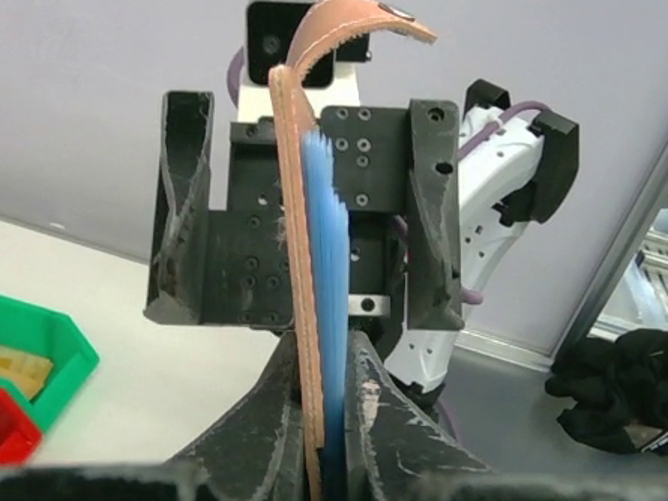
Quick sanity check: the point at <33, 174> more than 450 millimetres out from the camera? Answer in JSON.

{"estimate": true}

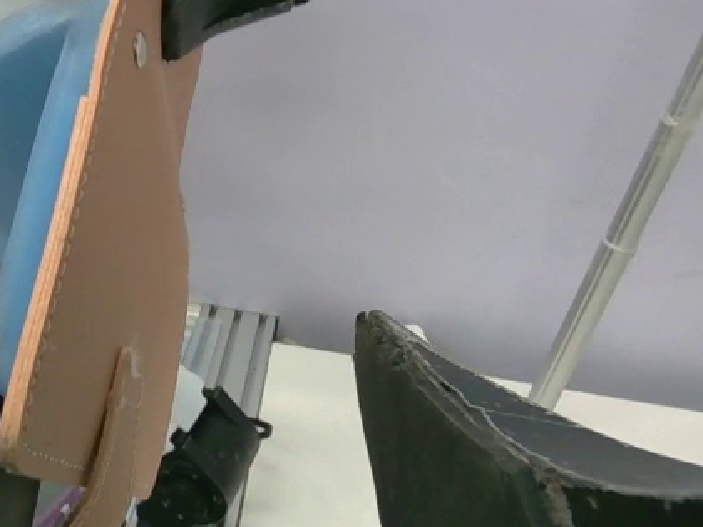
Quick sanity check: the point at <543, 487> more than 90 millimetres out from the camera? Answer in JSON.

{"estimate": false}

